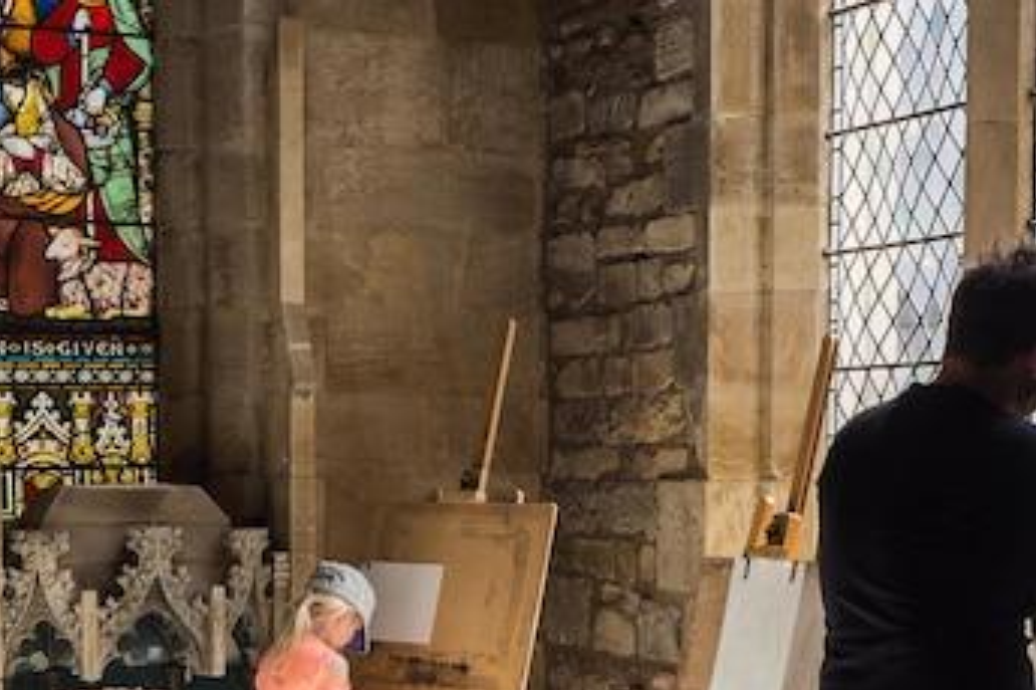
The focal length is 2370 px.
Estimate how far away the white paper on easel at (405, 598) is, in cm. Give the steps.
Edge pixels: (405, 561), (405, 645)
Actual size ≈ 21.3 cm
Size in the image = 645 - 561 = 84 px
Depth = focal length × actual size / size in the image = 2370 × 21.3 / 84 = 601.0 cm
